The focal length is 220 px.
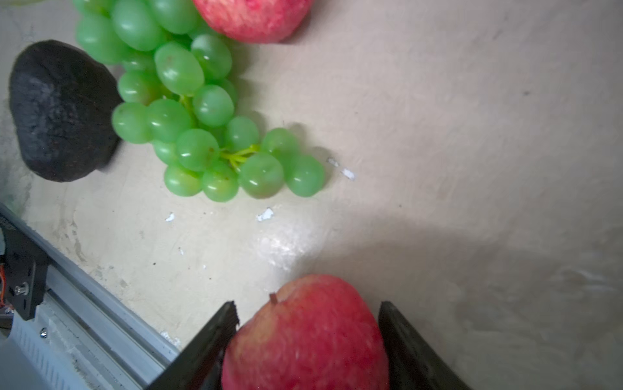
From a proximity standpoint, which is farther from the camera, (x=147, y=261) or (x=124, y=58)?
(x=147, y=261)

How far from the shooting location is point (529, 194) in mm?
82

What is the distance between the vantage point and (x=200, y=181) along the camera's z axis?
0.112m

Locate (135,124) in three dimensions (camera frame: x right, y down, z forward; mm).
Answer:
(-81, -30, 103)

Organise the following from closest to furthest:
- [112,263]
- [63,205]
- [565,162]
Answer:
[565,162] < [112,263] < [63,205]

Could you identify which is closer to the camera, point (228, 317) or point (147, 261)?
point (228, 317)

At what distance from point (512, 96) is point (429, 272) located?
2.83 inches

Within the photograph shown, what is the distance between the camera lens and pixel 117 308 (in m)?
0.182

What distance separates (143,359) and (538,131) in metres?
0.270

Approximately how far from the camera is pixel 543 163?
0.080 metres

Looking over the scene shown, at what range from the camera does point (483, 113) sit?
0.284 feet

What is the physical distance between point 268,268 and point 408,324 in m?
0.075

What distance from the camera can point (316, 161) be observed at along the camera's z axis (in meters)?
0.104

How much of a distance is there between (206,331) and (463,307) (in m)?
0.100

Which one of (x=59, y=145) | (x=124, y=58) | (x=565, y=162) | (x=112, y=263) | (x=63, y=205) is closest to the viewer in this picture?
(x=565, y=162)

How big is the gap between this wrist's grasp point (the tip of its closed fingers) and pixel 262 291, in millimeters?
42

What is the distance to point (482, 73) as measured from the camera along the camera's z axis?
87mm

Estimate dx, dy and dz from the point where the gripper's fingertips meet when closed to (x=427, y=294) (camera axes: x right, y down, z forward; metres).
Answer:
(0.053, -0.009, 0.000)

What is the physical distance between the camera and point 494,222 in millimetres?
86

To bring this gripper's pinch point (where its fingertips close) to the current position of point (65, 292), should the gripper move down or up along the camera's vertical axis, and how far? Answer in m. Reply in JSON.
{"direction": "down", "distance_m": 0.041}

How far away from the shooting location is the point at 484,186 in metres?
0.087

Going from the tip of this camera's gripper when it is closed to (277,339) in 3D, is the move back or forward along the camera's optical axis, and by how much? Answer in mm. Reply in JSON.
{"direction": "back", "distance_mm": 28}

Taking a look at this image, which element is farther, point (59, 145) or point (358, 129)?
point (59, 145)

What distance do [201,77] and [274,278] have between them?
103 mm

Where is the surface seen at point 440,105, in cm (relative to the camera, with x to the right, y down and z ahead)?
(5.5, -3.4, 9.2)

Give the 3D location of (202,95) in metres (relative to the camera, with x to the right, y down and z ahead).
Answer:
(-0.050, -0.043, 0.104)

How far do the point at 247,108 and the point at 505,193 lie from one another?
0.129m
